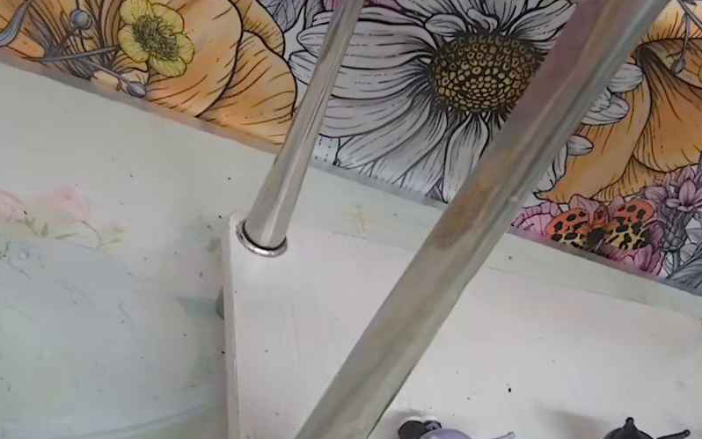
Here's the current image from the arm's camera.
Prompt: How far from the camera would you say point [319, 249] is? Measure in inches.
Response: It's roughly 15.3 in from the lens.

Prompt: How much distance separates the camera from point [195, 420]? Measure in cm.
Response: It's 34.1 cm away.

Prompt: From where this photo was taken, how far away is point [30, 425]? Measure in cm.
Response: Roughly 30.6 cm.

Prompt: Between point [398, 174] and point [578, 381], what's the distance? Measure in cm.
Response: 30.5 cm

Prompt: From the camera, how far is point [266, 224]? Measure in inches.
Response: About 14.0 in from the camera.

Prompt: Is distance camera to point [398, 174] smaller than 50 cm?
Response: nope

